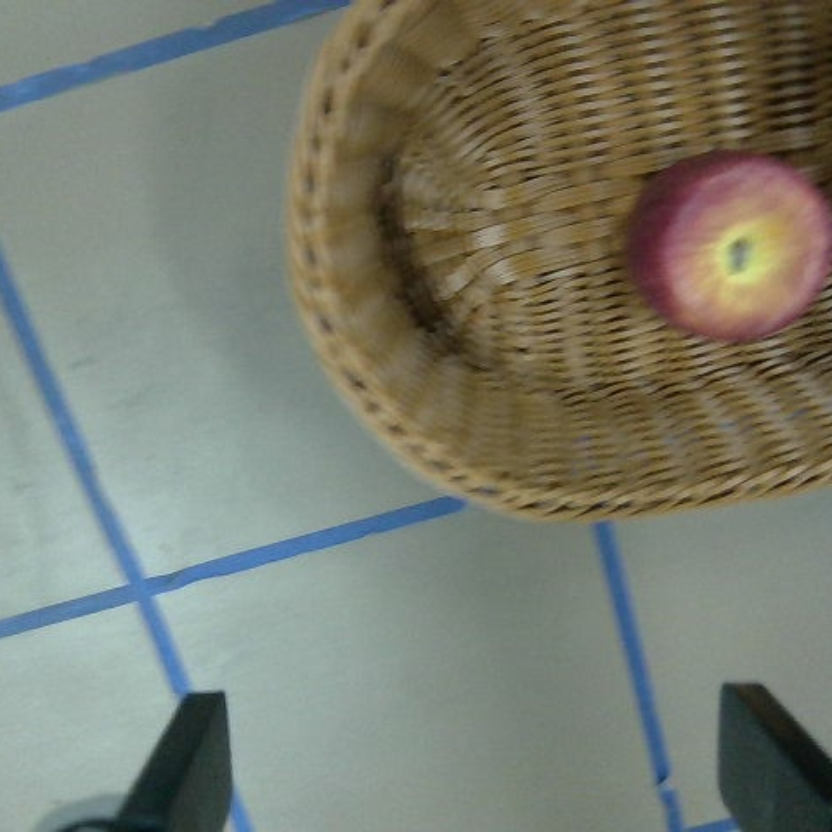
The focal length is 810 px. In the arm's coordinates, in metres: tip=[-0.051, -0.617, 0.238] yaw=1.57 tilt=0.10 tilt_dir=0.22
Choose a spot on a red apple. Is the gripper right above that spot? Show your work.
Red apple: at (730, 252)
Going straight down, the gripper lands at: (429, 472)
Error right in the image ≈ 0.111 m
Error up in the image ≈ 0.085 m
Image right, in the arm's axes = (cos(yaw), sin(yaw)) = (cos(1.57), sin(1.57)) = (0.001, 1.000)
Image up, in the arm's axes = (-sin(yaw), cos(yaw)) = (-1.000, 0.001)
Move = error right × image right + error up × image up = 0.111 × (0.001, 1.000) + 0.085 × (-1.000, 0.001) = (-0.085, 0.111) m
New position = tip + move = (-0.051, -0.617) + (-0.085, 0.111) = (-0.136, -0.506) m
Distance to move = √((-0.085)² + 0.111²) = 0.140 m
Lined up (within 0.02 m)? 0.140 ≥ 0.02, so no
